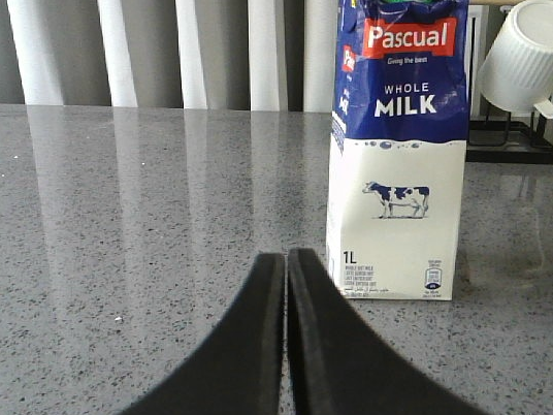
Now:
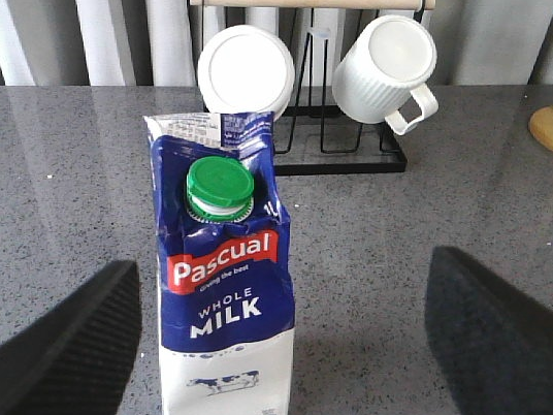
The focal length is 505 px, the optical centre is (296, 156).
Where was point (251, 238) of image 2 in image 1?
[431, 28]
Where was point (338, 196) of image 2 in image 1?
[488, 174]
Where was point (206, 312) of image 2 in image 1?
[390, 90]
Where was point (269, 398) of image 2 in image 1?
[436, 243]
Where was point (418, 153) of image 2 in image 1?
out of view
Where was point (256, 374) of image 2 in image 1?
[427, 194]
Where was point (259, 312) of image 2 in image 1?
[434, 110]
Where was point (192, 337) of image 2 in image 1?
[376, 115]
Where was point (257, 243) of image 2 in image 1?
[436, 35]
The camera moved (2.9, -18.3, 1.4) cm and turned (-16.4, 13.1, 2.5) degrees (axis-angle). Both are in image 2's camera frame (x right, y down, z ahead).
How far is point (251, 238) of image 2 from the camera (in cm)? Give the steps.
Same point in image 1: (431, 28)
Lens distortion: small
Corrected for the turn = (431, 28) rotated by (16.4, -13.1, -2.5) degrees = (311, -139)
Shift in y = -139 - 238 = -377 px
Pixels from centre = -139 - 156 = -295 px
Depth = (focal length × move down - pixels from centre × move ahead) / shift = (505 × (-18.3) - (-295) × 1.4) / (-377) = (-9241.5 - (-413)) / (-377) = -8828.5 / (-377) = 23.4 cm
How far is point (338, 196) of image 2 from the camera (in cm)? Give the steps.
Same point in image 1: (488, 174)
Lens distortion: small
Corrected for the turn = (488, 174) rotated by (16.4, -13.1, -2.5) degrees = (365, 24)
Shift in y = 24 - 196 = -172 px
Pixels from centre = 24 - 156 = -132 px
Depth = (focal length × move down - pixels from centre × move ahead) / shift = (505 × (-18.3) - (-132) × 1.4) / (-172) = (-9241.5 - (-184.8)) / (-172) = -9056.7 / (-172) = 52.7 cm
